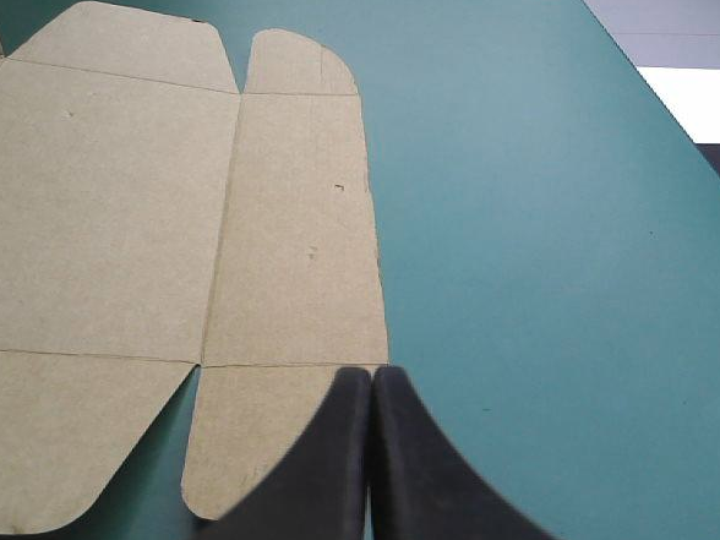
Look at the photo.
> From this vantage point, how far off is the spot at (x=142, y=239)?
0.362 m
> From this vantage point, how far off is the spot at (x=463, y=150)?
0.462 m
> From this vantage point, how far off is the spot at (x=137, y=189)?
0.395 m
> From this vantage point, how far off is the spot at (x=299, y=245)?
0.373 m
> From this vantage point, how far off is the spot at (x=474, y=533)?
0.068 m
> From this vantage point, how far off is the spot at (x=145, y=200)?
0.387 m
